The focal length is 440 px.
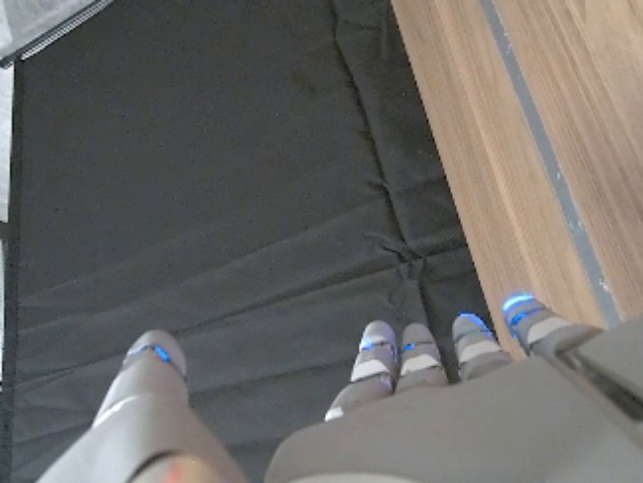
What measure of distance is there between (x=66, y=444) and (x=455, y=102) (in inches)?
30.39

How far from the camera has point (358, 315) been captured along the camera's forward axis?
2.143 feet

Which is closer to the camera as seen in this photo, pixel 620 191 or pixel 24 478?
pixel 620 191

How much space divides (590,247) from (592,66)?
0.298 ft

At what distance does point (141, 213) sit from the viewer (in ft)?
2.693

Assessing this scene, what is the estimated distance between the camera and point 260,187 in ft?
2.498

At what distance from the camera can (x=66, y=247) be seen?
848mm

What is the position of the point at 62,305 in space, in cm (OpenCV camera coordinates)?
(-50.0, 11.4, 80.8)

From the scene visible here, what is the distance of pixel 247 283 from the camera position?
721mm

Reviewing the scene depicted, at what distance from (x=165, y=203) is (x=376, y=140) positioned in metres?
0.398

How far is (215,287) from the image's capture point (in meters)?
0.734

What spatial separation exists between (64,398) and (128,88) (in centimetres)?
58.0

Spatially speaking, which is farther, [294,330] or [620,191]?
[294,330]

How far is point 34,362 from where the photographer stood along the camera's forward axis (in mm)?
780

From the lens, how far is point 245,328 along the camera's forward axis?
70.0cm

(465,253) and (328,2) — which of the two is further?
(328,2)

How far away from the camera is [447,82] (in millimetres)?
467

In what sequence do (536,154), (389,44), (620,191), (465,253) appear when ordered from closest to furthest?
1. (620,191)
2. (536,154)
3. (465,253)
4. (389,44)

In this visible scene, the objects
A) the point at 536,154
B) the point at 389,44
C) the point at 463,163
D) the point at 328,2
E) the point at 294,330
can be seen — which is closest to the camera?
the point at 536,154

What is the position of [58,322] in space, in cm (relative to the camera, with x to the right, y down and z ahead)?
(-50.2, 14.4, 79.7)

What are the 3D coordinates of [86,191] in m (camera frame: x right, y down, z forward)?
(-0.481, -0.091, 0.874)

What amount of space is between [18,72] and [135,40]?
0.343 meters

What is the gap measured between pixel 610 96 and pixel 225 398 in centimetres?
61.7
